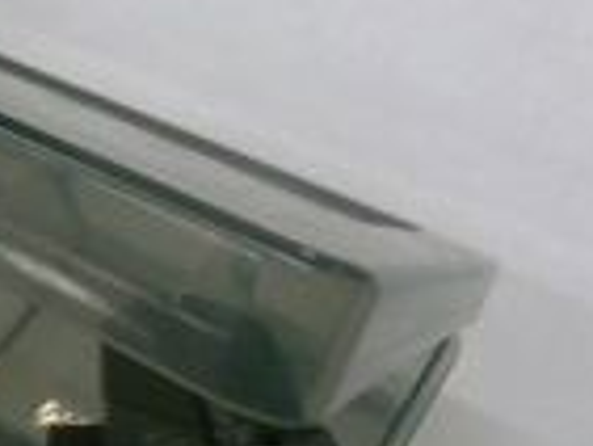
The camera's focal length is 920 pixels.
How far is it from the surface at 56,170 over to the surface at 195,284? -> 1.7 cm.
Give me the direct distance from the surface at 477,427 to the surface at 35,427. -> 10.2 cm.
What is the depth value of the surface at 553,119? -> 27.2 cm.
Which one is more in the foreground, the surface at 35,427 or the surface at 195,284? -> The surface at 195,284.
